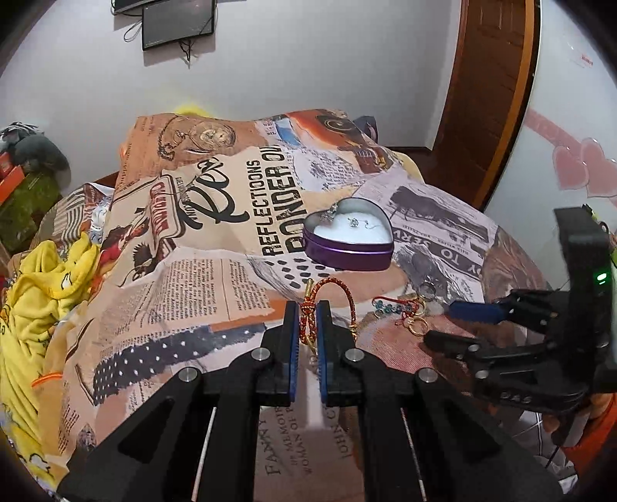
A string stretched from the newspaper-print bedspread at pixel (x=216, y=247) to the purple heart-shaped tin at pixel (x=349, y=255) would measure fourteen centimetres.
From where the picture was taken, the purple heart-shaped tin at pixel (x=349, y=255) is about twenty-three centimetres away.
The width of the purple heart-shaped tin at pixel (x=349, y=255) is ten centimetres.
